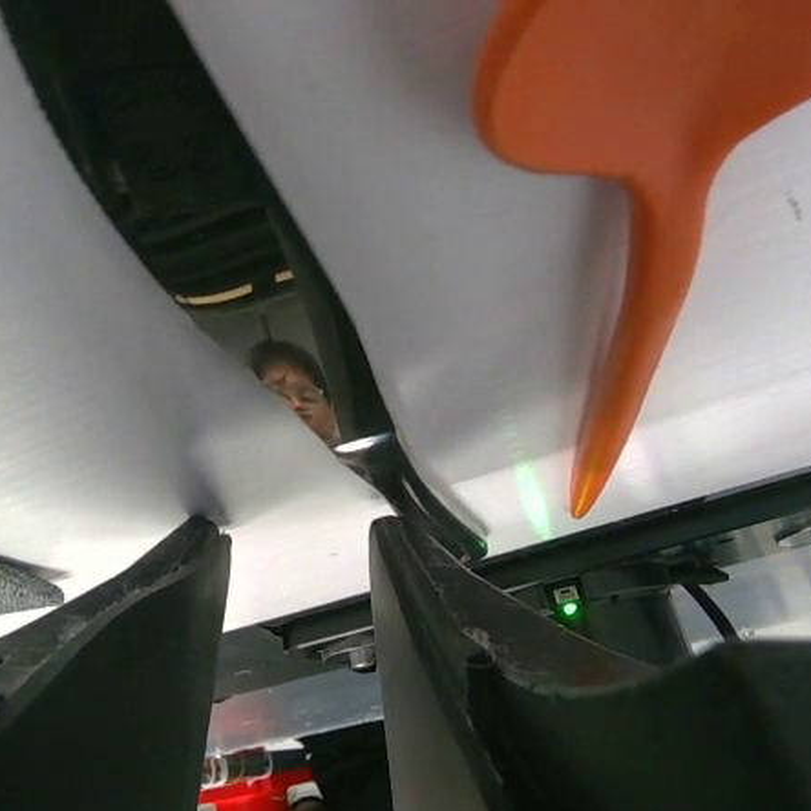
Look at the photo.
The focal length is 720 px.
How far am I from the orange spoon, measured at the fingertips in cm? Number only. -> 10.5
